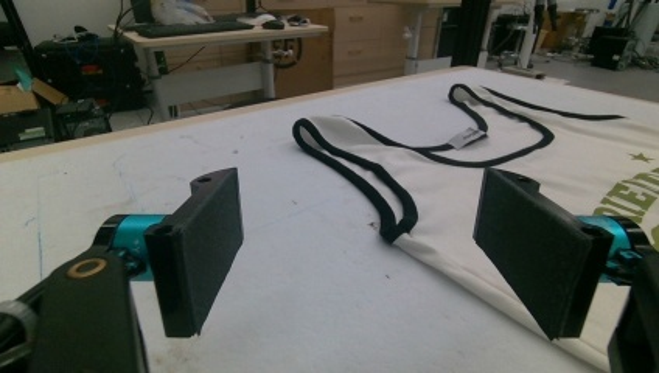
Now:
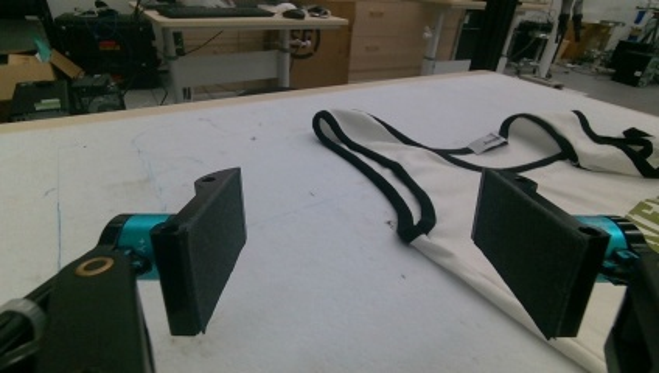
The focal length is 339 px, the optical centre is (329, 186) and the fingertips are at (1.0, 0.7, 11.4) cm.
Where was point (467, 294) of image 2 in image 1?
[450, 289]
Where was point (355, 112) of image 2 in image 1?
[334, 118]
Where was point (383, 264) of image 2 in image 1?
[367, 266]
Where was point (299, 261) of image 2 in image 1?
[283, 270]
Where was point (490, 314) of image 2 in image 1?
[474, 307]
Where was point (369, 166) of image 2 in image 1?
[351, 170]
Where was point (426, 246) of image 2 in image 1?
[408, 244]
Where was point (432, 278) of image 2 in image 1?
[416, 276]
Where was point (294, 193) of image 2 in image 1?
[277, 203]
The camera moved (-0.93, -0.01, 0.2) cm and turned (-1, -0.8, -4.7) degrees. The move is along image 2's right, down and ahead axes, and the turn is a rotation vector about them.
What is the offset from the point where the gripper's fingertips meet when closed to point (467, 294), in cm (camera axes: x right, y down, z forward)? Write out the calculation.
Match in image 1: (450, 289)
Lens distortion: small
With the camera's turn undone = (450, 289) rotated by (1, 0.8, 4.7) degrees = (446, 293)
Parallax in x = 446 - 467 = -21 px
Pixels from centre = 446 - 329 = 117 px
Depth = (focal length * move right - pixels from centre * move ahead) / parallax = (339 * (-0.93) - 117 * 0.2) / (-21) = (-315.27 - 23.4) / (-21) = -338.67 / (-21) = 16.1 cm
Right of the camera = (x - centre x) * depth / focal length = (467 - 329) * 16.1 / 339 = 6.6 cm
Down from the camera = (y - centre y) * depth / focal length = (294 - 186) * 16.1 / 339 = 5.1 cm
From the fingertips = (right, down, depth) - fingertips = (6.6, 5.1, 16.1) - (1.0, 0.7, 11.4) = (5.6, 4.4, 4.7) cm
Between the fingers? no
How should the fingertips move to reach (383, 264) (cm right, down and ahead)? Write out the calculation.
Match in image 1: (367, 266)
Lens distortion: small
With the camera's turn undone = (367, 266) rotated by (1, 0.8, 4.7) degrees = (365, 263)
Parallax in x = 365 - 383 = -18 px
Pixels from centre = 365 - 329 = 36 px
Depth = (focal length * move right - pixels from centre * move ahead) / parallax = (339 * (-0.93) - 36 * 0.2) / (-18) = (-315.27 - 7.2) / (-18) = -322.47 / (-18) = 17.9 cm
Right of the camera = (x - centre x) * depth / focal length = (383 - 329) * 17.9 / 339 = 2.9 cm
Down from the camera = (y - centre y) * depth / focal length = (264 - 186) * 17.9 / 339 = 4.1 cm
From the fingertips = (right, down, depth) - fingertips = (2.9, 4.1, 17.9) - (1.0, 0.7, 11.4) = (1.9, 3.4, 6.5) cm
Between the fingers? no
